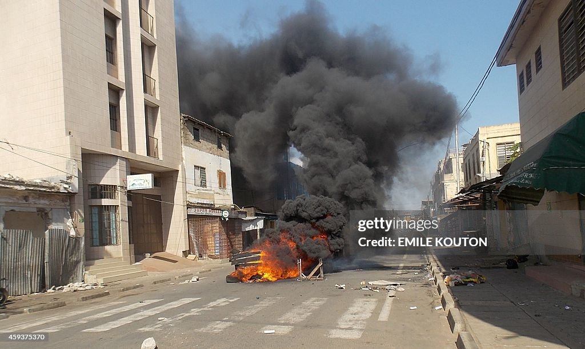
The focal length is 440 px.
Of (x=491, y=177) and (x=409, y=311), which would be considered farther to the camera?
(x=491, y=177)

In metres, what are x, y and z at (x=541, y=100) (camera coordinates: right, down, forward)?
(6.93, -2.05, 12.20)

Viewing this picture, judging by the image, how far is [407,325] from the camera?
264 inches

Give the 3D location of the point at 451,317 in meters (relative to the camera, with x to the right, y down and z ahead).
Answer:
(2.42, 2.18, 6.71)

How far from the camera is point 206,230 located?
24062 mm

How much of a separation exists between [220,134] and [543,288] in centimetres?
2151

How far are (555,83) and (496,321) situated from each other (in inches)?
281

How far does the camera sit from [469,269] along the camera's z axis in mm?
13961

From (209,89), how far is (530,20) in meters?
20.6

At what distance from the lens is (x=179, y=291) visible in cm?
1212

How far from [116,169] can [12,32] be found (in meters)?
6.59

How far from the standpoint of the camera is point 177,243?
898 inches

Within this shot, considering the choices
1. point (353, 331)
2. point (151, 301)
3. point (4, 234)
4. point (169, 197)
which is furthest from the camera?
point (169, 197)

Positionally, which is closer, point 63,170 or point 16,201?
point 16,201

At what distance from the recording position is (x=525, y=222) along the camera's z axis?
51.7 ft

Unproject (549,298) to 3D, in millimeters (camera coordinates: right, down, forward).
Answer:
(4807, 2316, 8195)

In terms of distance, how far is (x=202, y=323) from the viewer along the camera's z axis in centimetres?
707

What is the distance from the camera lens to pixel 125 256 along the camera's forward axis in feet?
59.4

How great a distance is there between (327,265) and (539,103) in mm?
8086

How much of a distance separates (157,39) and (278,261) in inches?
598

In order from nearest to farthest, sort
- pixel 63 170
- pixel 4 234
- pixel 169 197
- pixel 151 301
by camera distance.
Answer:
pixel 151 301 → pixel 4 234 → pixel 63 170 → pixel 169 197

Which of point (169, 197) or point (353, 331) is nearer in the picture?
point (353, 331)

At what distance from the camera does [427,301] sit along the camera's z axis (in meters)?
8.87
